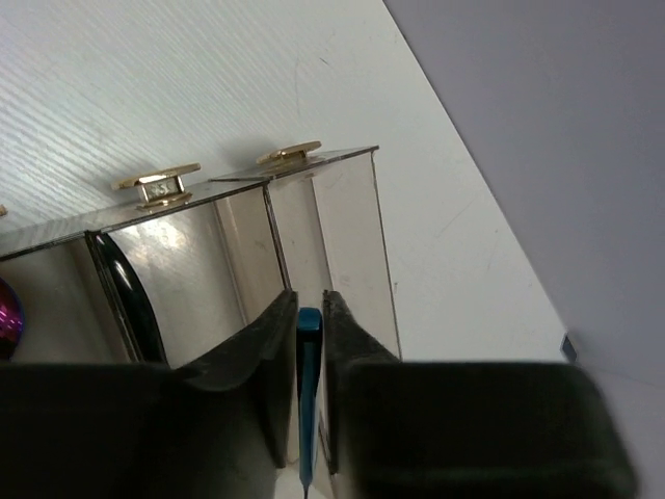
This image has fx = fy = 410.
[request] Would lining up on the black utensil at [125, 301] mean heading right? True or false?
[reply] False
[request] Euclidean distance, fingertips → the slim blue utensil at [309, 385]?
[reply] Around 1.2 in
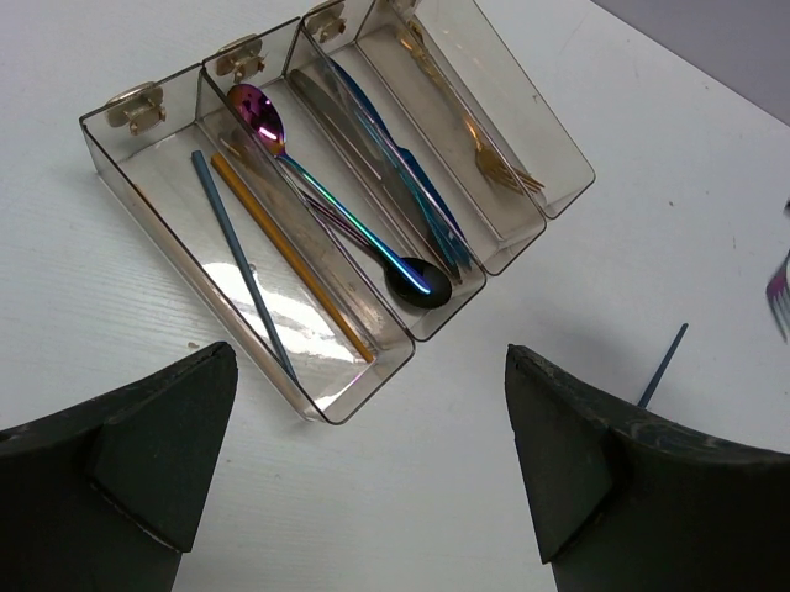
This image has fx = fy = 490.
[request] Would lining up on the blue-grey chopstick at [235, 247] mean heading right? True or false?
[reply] False
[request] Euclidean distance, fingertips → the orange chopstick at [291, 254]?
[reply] Around 8.7 in
